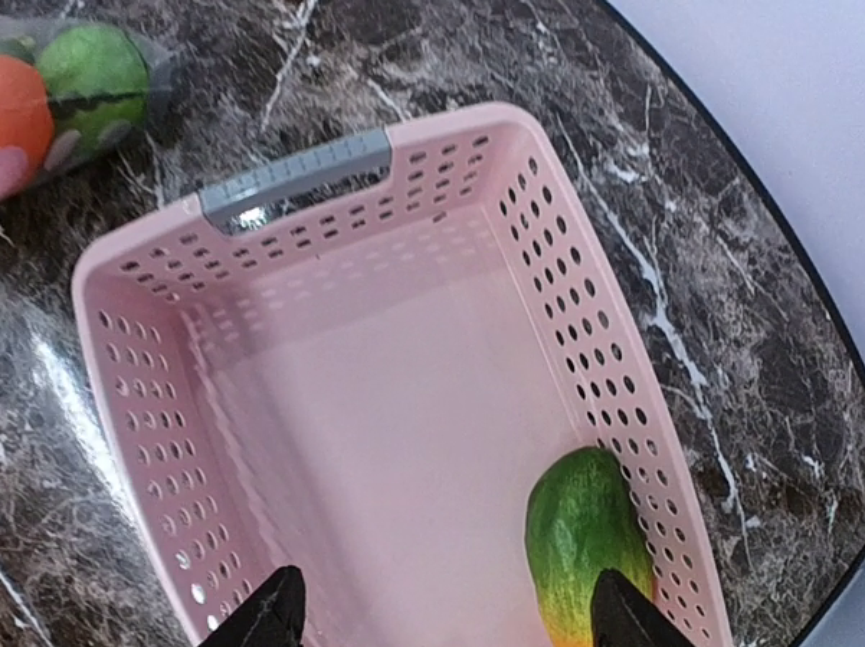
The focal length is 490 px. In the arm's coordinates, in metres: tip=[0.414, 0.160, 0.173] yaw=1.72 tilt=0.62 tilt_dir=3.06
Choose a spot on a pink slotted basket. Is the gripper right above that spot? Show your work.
Pink slotted basket: at (340, 388)
Spot straight below the gripper: (402, 493)
Gap right in the image ≈ -0.032 m
Gap up in the image ≈ 0.053 m
Image right, in the arm's axes = (cos(yaw), sin(yaw)) = (cos(1.72), sin(1.72)) = (-0.149, 0.989)
Image up, in the arm's axes = (-sin(yaw), cos(yaw)) = (-0.989, -0.149)
Move = gap right * image right + gap up * image up = -0.032 * (-0.149, 0.989) + 0.053 * (-0.989, -0.149) = (-0.048, -0.040) m
Goal = tip + move = (0.414, 0.160) + (-0.048, -0.040) = (0.366, 0.120) m
Distance to move = sqrt((-0.048)^2 + (-0.040)^2) = 0.062 m
Lined up (within 0.02 m)? 0.062 >= 0.02, so no
